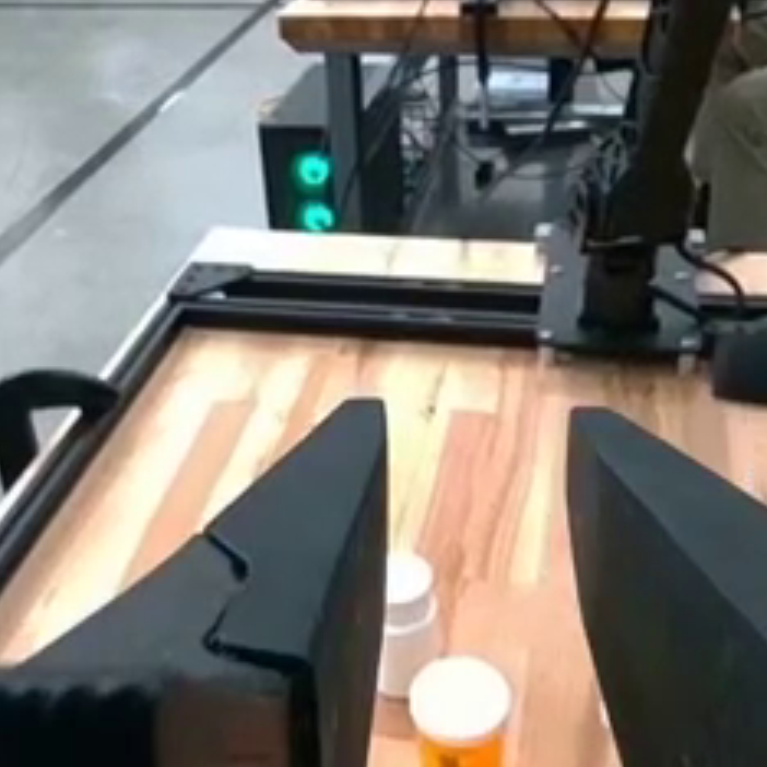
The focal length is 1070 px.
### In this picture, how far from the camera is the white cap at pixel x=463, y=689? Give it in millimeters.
roughly 487mm

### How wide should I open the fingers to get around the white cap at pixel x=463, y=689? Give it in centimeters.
roughly 4.5cm

